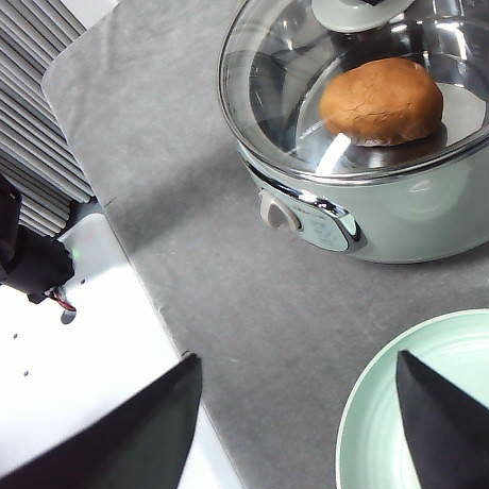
What's the image-vertical offset of the orange-brown potato from the gripper's line in the wrist camera? A rough figure will do.
Answer: 49 mm up
Which side would I find the orange-brown potato on relative to my fingers, left or right?
Answer: right
Camera-to-orange-brown potato range? A rough figure will do.
Answer: 342 mm
